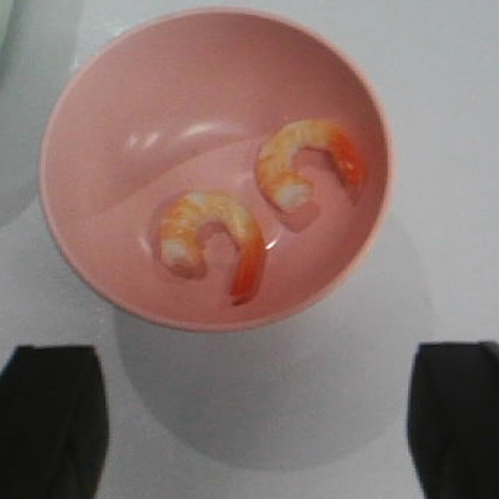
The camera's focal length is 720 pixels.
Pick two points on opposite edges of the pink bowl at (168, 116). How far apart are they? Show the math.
Real size: about 13.3 cm
Opposite edges: (40, 170), (389, 170)
Size in the image = 389 - 40 = 349 px
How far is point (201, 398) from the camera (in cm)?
30.0
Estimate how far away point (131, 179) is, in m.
0.318
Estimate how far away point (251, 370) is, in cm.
30.3
